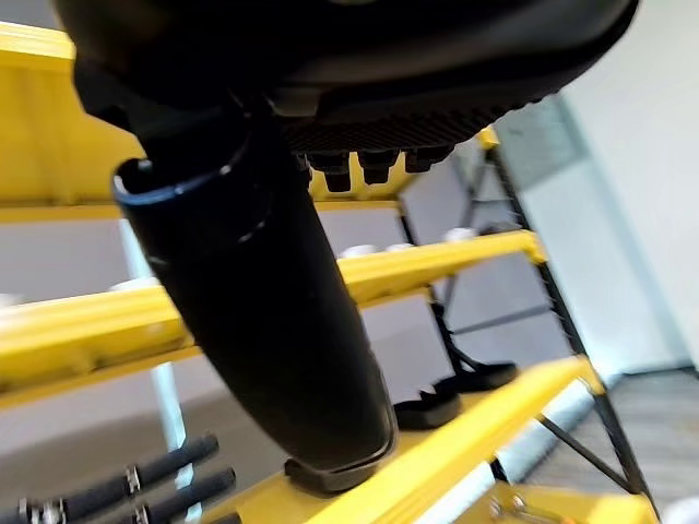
The surface at (179, 455) is it farther from camera than the surface at (419, 122)? True or false?
Answer: True
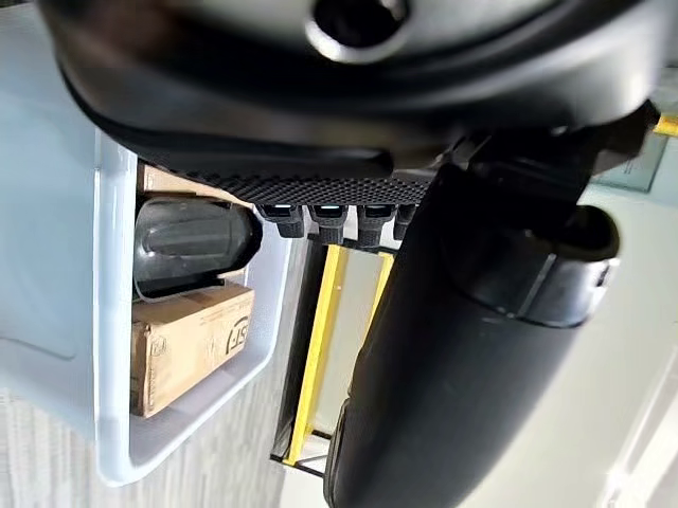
The surface at (74, 373) is it farther from camera than the surface at (404, 425)? True or false?
Answer: True
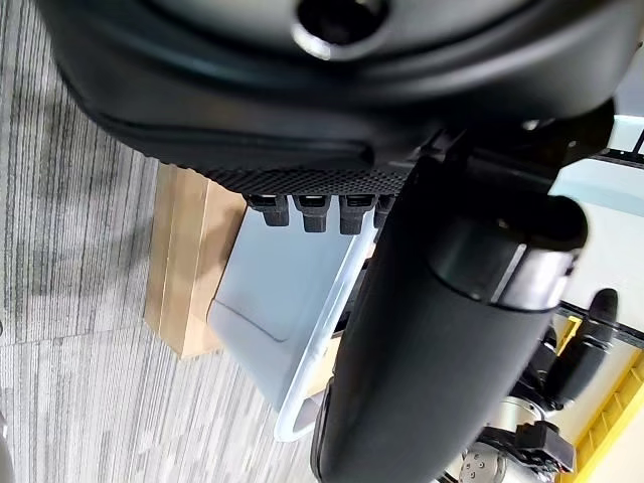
The surface at (601, 124) is it farther from camera than the surface at (52, 89)? True or false?
Answer: False
